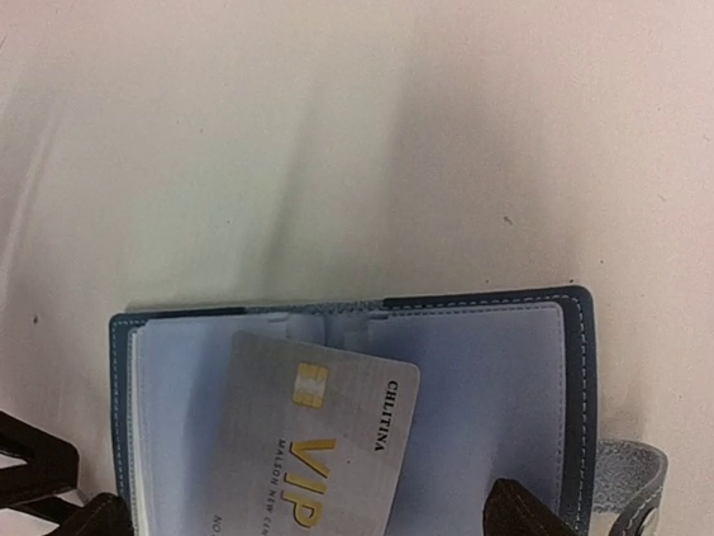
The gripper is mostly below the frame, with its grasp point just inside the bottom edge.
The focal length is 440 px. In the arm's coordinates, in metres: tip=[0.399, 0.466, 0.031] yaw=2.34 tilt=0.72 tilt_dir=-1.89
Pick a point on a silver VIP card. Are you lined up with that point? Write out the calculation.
Silver VIP card: at (317, 416)
Spot straight below the gripper: (323, 501)
Offset right in the image ≈ -0.002 m
Offset up in the image ≈ 0.024 m
Image right, in the arm's axes = (cos(yaw), sin(yaw)) = (cos(2.34), sin(2.34)) = (-0.696, 0.718)
Image up, in the arm's axes = (-sin(yaw), cos(yaw)) = (-0.718, -0.696)
Move = offset right · image right + offset up · image up = -0.002 · (-0.696, 0.718) + 0.024 · (-0.718, -0.696) = (-0.016, -0.018) m
Goal = tip + move = (0.399, 0.466) + (-0.016, -0.018) = (0.383, 0.448) m
Distance to move = √((-0.016)² + (-0.018)²) = 0.024 m
Lined up (within 0.02 m)? 0.024 ≥ 0.02, so no
